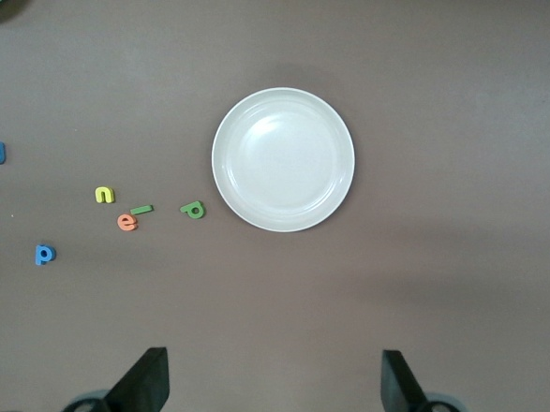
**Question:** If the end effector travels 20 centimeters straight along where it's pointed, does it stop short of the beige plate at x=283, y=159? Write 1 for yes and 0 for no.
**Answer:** 1

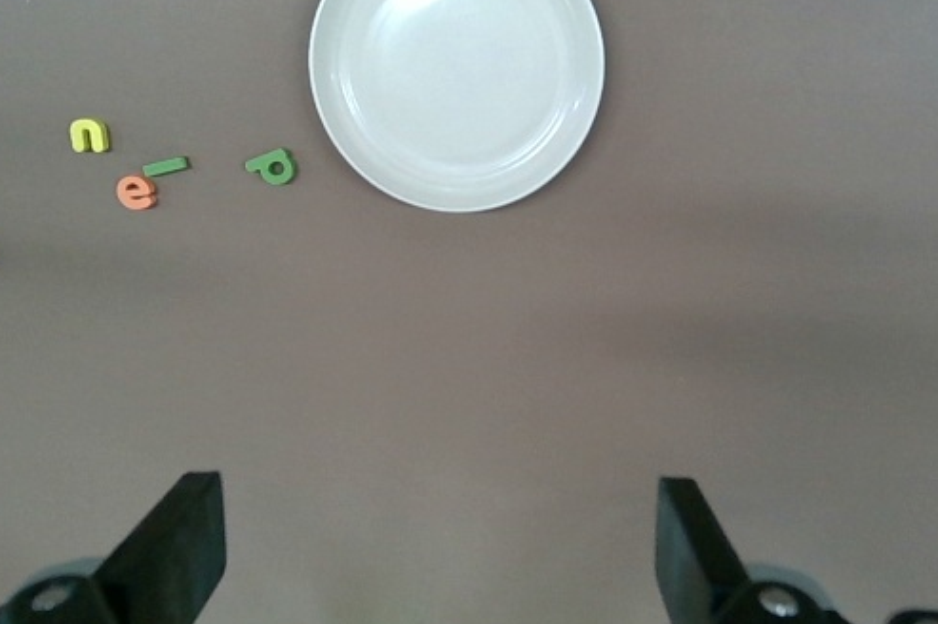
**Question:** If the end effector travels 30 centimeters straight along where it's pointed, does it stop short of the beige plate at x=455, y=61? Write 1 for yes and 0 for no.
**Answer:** 1

